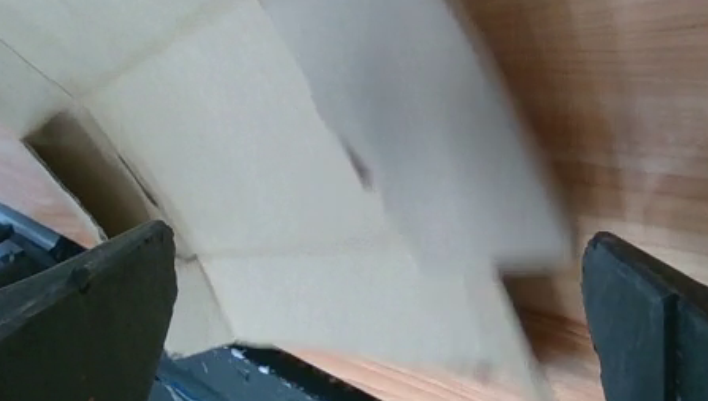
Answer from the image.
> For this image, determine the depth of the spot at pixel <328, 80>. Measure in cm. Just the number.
20.3
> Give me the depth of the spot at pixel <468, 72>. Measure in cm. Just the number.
17.0
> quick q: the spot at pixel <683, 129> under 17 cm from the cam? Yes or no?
yes
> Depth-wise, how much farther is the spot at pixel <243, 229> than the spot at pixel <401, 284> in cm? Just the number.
5.5
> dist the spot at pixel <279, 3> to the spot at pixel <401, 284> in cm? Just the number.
9.9
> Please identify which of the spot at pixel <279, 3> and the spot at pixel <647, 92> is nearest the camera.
spot at pixel <647, 92>
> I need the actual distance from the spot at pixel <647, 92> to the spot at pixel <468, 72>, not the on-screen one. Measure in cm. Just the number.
4.6
